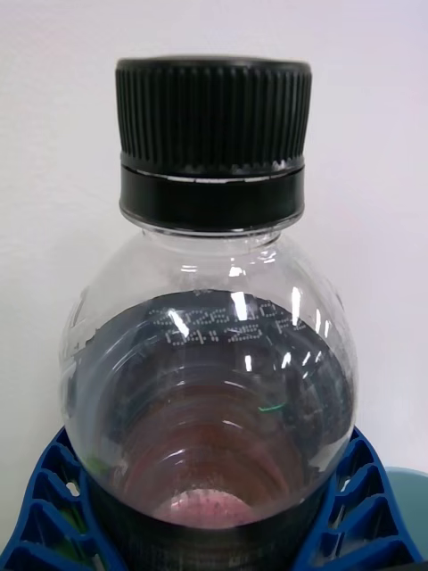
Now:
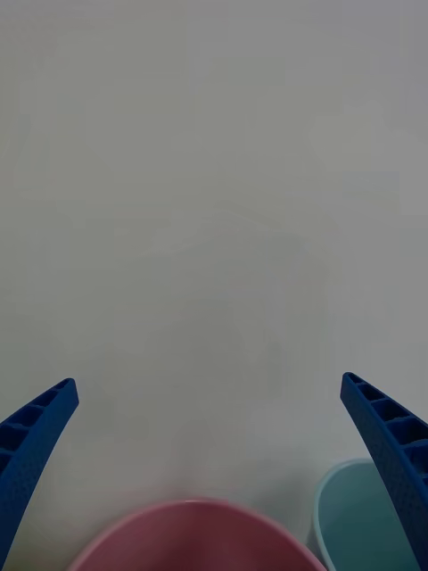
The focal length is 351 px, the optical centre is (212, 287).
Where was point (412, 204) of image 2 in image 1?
out of view
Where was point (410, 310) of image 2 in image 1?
out of view
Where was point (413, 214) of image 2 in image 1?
out of view
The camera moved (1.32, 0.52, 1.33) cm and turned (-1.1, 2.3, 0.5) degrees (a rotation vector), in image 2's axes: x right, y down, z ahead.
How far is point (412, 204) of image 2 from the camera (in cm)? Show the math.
Same point in image 1: out of view, so can't triangulate
Estimated depth: about 32.6 cm
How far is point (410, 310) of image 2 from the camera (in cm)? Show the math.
Same point in image 1: out of view, so can't triangulate
Estimated depth: about 34.6 cm
